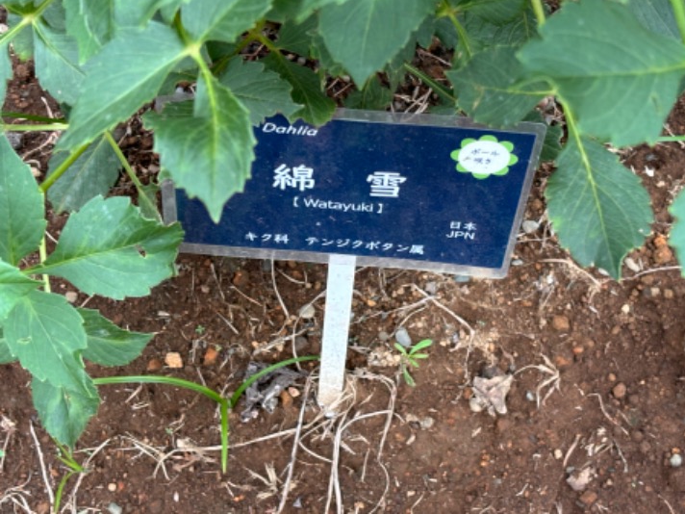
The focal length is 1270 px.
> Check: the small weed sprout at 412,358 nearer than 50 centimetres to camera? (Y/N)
N
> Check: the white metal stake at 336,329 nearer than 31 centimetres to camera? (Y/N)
N
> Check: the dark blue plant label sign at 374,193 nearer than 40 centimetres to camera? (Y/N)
N
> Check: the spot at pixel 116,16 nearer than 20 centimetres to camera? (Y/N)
N
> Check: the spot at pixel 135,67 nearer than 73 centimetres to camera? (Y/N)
Y
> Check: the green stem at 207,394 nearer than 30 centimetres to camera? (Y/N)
N
